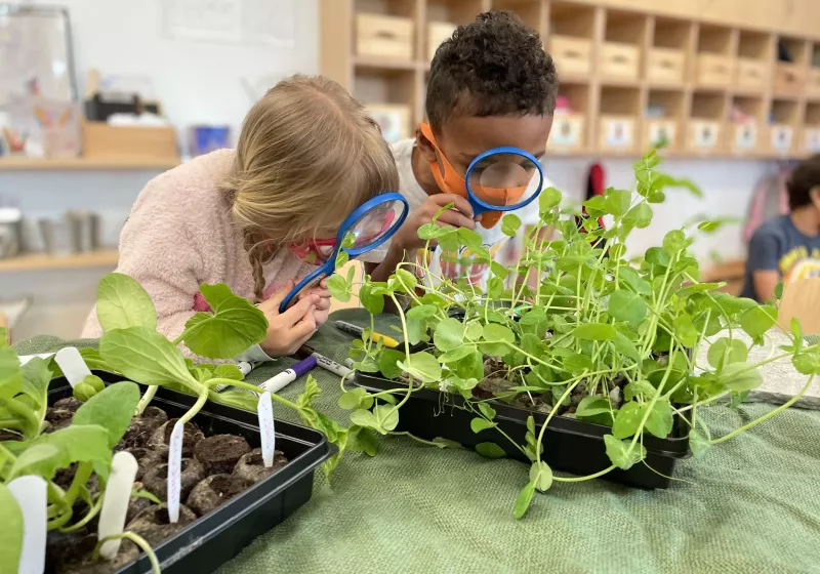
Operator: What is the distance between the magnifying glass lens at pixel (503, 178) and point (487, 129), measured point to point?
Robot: Just about 68 millimetres.
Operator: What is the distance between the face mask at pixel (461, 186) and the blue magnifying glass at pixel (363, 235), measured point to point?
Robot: Just about 173 millimetres.
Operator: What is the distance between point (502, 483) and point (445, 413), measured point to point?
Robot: Just about 76 millimetres.
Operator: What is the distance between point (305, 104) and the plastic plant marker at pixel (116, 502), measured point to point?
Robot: Just about 491 millimetres.
